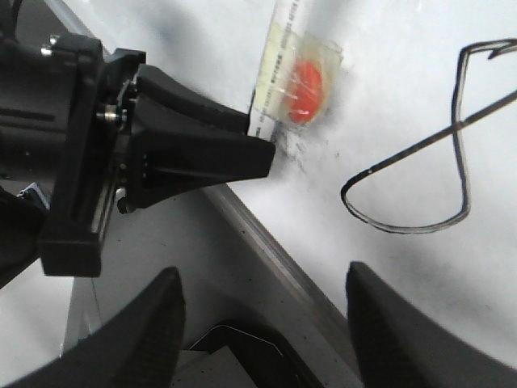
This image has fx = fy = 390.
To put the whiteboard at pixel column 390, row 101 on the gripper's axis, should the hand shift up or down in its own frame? In the gripper frame, pointing straight at the whiteboard at pixel column 390, row 101 requires the gripper to move up.
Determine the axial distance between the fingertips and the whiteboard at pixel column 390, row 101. Moving straight along its axis, the tool tip reaches the level of the whiteboard at pixel column 390, row 101 after 81 millimetres.
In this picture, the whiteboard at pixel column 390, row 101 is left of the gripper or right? To reach the whiteboard at pixel column 390, row 101, the hand has to go right.
